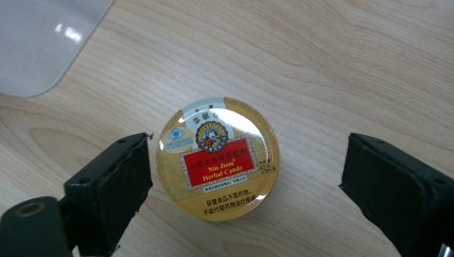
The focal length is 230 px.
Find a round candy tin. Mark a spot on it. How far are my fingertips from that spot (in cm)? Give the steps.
Where the fingertips would meet: pixel (244, 141), depth ≈ 11.2 cm
Round candy tin: pixel (217, 157), depth ≈ 12.9 cm
Forward = object depth - fingertip depth = 12.9 - 11.2 = 1.7 cm
Right of the fingertips ≈ -1.4 cm
Down from the fingertips ≈ 1.0 cm
Total distance = sqrt(forward^2 + right^2 + down^2) = sqrt(1.7^2 + (-1.4)^2 + 1.0^2) = 2.4 cm
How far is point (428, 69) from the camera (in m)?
0.17
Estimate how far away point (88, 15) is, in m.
0.17
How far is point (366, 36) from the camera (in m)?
0.17
